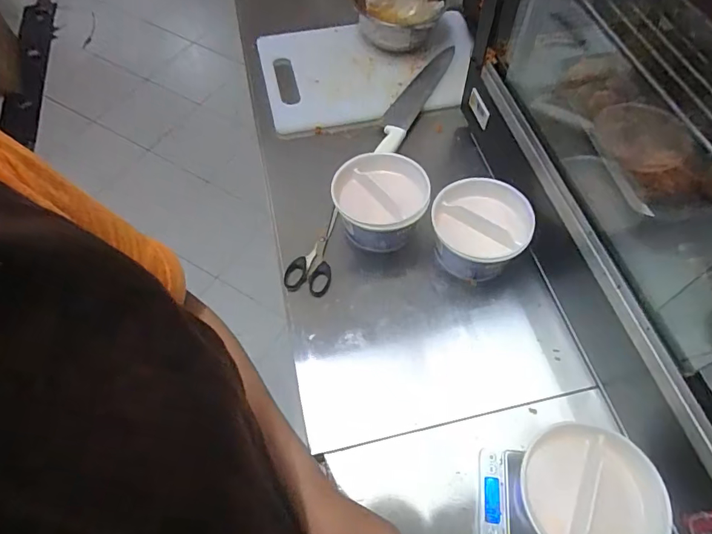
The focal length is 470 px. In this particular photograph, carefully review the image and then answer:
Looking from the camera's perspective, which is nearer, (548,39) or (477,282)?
(477,282)

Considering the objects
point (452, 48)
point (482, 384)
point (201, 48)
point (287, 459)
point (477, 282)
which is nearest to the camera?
point (287, 459)

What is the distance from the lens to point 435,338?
591mm

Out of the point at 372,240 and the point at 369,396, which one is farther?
the point at 372,240

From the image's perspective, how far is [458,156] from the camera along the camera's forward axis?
748 mm

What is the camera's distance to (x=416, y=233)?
0.641 meters

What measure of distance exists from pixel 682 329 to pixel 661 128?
0.232 m

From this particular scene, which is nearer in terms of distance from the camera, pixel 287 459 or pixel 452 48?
pixel 287 459

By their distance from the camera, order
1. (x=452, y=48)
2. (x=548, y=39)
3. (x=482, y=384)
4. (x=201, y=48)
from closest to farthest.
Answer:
(x=482, y=384) → (x=548, y=39) → (x=452, y=48) → (x=201, y=48)

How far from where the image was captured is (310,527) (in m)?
0.342

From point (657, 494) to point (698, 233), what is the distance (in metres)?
0.273

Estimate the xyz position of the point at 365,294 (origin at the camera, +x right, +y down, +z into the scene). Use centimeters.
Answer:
(1.3, 3.8, 62.7)

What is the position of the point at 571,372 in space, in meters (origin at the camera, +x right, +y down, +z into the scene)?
(0.263, 0.129, 0.556)

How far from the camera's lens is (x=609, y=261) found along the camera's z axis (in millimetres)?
482

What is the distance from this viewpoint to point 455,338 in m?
0.589

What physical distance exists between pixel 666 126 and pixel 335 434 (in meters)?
0.505

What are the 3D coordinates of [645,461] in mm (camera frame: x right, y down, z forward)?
(269, 181, 419)

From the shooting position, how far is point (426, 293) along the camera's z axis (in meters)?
0.623

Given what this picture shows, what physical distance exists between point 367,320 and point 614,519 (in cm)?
33.4

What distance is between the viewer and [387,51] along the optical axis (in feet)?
2.775

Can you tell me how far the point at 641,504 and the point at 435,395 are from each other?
226 millimetres

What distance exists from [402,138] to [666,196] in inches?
15.34

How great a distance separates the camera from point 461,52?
2.818 ft
